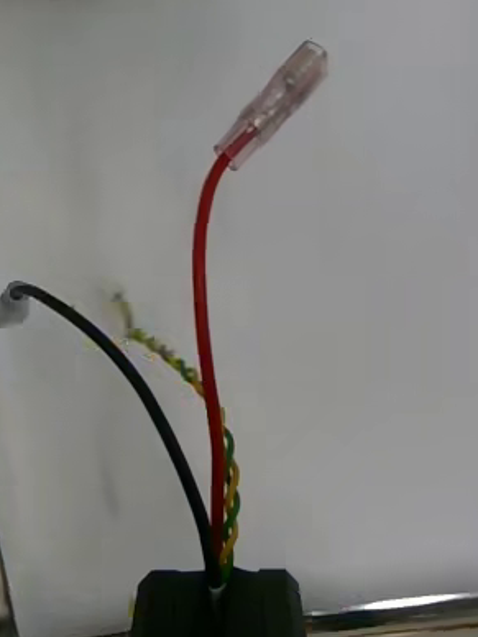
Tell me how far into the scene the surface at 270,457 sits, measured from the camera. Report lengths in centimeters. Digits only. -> 20.8
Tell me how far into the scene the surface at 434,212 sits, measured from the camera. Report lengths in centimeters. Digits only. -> 18.5
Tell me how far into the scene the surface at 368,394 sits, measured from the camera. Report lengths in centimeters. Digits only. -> 20.2
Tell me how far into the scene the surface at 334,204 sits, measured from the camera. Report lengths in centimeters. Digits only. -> 18.4
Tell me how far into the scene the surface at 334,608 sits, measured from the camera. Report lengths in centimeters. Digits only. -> 22.6
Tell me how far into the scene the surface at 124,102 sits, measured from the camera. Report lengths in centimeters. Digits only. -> 17.3
